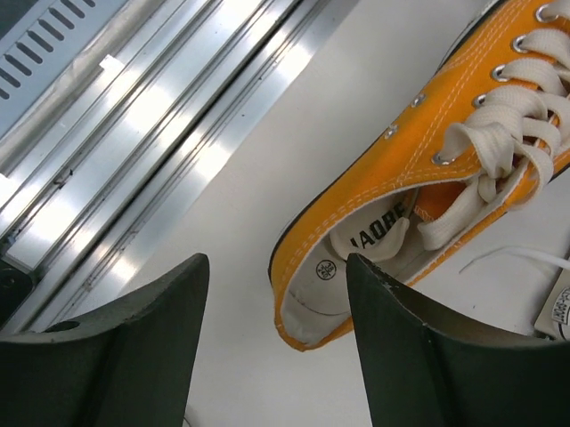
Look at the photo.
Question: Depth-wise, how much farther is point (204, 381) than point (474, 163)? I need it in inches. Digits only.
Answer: 5.8

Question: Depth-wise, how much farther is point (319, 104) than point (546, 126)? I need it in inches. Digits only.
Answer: 6.3

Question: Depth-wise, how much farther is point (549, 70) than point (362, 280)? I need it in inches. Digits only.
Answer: 1.0

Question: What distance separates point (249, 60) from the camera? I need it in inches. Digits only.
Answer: 11.3

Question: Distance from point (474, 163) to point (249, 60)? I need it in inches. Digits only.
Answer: 8.2

